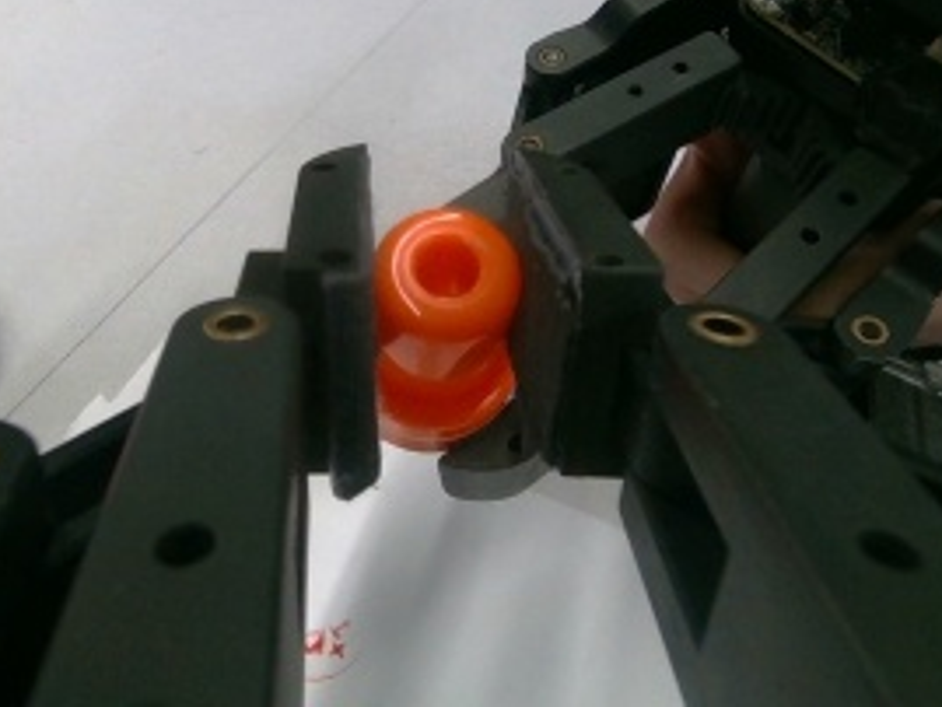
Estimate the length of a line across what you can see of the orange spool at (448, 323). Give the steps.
Physical size ≈ 3.1 cm
Endpoints: (448, 211), (448, 442)
Size in the image = 442 - 211 = 231 px
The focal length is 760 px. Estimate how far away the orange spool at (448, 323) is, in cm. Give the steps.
Distance = focal length · physical size / size in the image = 760 · 3.1 / 231 = 10.2 cm
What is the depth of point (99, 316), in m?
0.196
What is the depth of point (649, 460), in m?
0.078
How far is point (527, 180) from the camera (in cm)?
10.1
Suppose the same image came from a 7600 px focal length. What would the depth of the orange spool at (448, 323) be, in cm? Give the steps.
Distance = focal length · physical size / size in the image = 7600 · 3.1 / 231 = 102.0 cm
